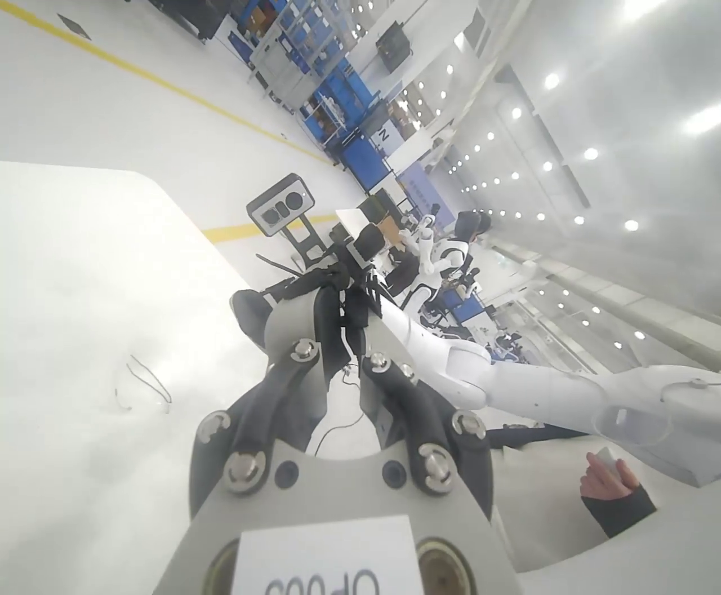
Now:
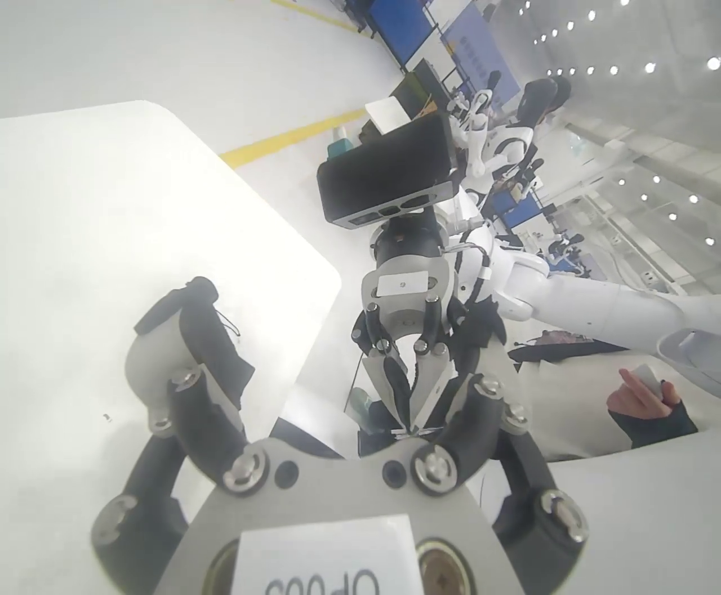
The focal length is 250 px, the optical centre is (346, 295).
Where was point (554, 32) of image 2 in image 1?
[474, 187]
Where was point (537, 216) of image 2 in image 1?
[481, 314]
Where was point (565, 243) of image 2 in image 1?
[508, 339]
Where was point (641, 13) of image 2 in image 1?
[527, 183]
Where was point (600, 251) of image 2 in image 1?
[537, 348]
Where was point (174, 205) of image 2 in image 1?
[137, 259]
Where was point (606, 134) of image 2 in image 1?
[522, 256]
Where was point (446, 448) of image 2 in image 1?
on the gripper
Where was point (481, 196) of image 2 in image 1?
[433, 290]
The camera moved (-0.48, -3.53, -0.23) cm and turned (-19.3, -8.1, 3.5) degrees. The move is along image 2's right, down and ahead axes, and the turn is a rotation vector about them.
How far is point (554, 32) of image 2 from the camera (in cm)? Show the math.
In image 1: (474, 187)
Lens distortion: small
With the camera's turn undone = (474, 187) rotated by (19.3, 8.1, -3.5) degrees = (554, 31)
Disparity in y = 31 − 32 = -1 px, too small to triangulate
Estimated depth ≈ 480.5 cm
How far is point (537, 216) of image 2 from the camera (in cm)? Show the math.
In image 1: (481, 314)
Lens distortion: small
With the camera's turn undone = (481, 314) rotated by (19.3, 8.1, -3.5) degrees = (536, 215)
Disparity in x = 536 − 537 = -1 px, too small to triangulate
Estimated depth ≈ 501.5 cm
